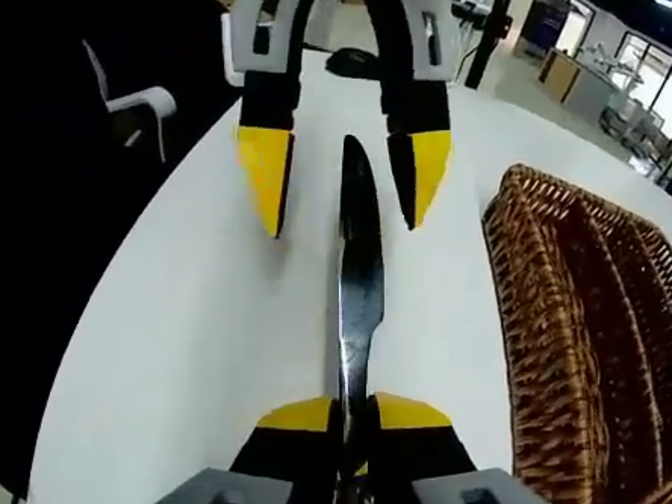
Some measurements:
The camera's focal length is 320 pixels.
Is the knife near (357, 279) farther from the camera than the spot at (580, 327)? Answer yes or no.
No
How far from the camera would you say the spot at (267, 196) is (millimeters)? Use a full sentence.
The spot at (267, 196) is at a depth of 131 mm.
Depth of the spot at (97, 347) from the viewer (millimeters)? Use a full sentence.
The estimated depth of the spot at (97, 347) from the camera is 136 mm.
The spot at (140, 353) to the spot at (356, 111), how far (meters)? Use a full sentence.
Between the spot at (140, 353) and the spot at (356, 111), the distance is 0.318 m.
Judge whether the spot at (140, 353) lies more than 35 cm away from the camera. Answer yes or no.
No
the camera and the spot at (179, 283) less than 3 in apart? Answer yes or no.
No
